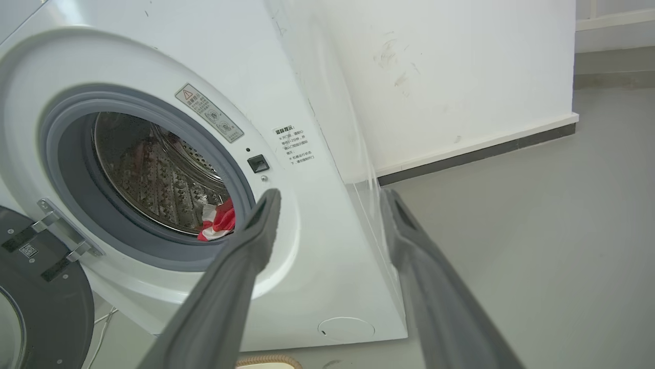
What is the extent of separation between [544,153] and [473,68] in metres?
0.377

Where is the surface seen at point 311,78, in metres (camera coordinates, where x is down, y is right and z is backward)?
(-0.122, -0.017, -0.300)

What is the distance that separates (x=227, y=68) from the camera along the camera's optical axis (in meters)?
0.252

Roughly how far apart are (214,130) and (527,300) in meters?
0.664

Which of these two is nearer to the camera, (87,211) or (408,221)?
(408,221)

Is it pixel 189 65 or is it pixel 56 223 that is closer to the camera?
pixel 189 65

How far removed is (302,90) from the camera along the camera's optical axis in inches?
10.26

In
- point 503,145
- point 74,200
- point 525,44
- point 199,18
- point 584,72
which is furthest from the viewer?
point 584,72

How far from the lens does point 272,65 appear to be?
0.247 metres

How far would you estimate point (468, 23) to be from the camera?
707 mm

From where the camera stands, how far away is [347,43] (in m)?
0.771

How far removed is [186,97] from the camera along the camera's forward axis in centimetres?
29.4

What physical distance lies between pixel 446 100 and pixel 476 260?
20.05 inches

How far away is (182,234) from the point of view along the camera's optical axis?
555 millimetres

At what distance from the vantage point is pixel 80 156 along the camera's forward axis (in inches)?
16.47

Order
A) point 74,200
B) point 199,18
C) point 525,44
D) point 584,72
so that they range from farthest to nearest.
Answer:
point 584,72, point 525,44, point 74,200, point 199,18

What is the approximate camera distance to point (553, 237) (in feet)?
1.930

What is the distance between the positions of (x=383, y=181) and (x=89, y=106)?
893mm

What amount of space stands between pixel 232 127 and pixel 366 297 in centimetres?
35.7

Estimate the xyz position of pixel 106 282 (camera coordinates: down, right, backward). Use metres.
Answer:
(0.209, -0.450, -0.503)

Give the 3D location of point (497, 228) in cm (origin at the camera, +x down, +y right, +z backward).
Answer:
(12.7, 46.4, -67.0)

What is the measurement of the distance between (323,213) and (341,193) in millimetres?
41

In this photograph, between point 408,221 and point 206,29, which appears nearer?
point 408,221
